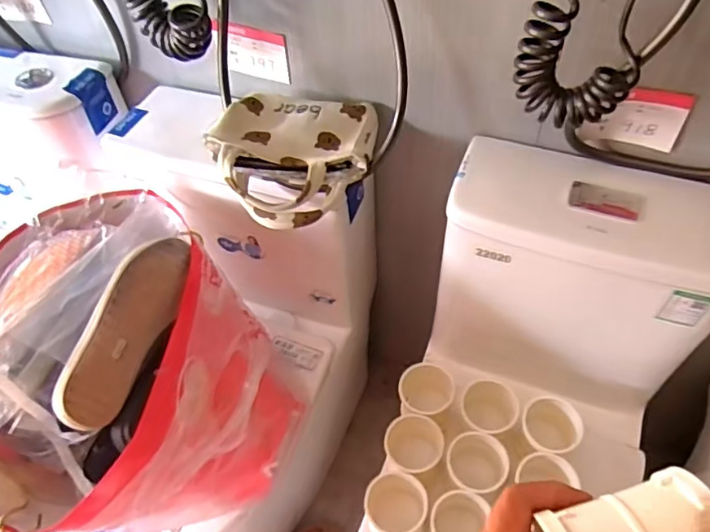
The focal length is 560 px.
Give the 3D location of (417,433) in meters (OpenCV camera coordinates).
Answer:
(0.091, 0.245, 0.810)

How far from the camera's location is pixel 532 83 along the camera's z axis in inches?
24.44

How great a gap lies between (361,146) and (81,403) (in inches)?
18.75

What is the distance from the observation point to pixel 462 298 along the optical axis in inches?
34.86

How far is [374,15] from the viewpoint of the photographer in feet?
2.52

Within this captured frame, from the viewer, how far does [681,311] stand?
70.2 centimetres

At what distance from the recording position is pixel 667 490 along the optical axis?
278mm

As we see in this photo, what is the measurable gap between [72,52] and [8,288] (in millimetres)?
533

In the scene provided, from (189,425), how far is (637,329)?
2.134 feet

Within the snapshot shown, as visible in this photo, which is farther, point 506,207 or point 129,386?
point 506,207

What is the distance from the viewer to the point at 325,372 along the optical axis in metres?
0.99

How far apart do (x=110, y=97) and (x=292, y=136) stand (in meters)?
0.41

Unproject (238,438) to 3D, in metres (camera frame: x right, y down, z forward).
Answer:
(-0.153, 0.226, 0.734)

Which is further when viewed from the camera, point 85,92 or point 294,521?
point 294,521

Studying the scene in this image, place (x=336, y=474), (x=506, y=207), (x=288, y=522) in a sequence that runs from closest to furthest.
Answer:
1. (x=506, y=207)
2. (x=288, y=522)
3. (x=336, y=474)

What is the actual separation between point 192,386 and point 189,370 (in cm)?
2.1

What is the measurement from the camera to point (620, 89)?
1.960ft

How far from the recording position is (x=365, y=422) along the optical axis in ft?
4.51

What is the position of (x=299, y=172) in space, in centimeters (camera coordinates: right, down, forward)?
(-7.6, -12.7, 76.9)

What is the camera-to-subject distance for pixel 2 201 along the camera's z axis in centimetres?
115.3

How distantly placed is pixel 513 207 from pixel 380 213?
330mm

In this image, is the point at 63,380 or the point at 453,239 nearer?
the point at 63,380

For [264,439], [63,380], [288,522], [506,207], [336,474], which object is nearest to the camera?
[63,380]
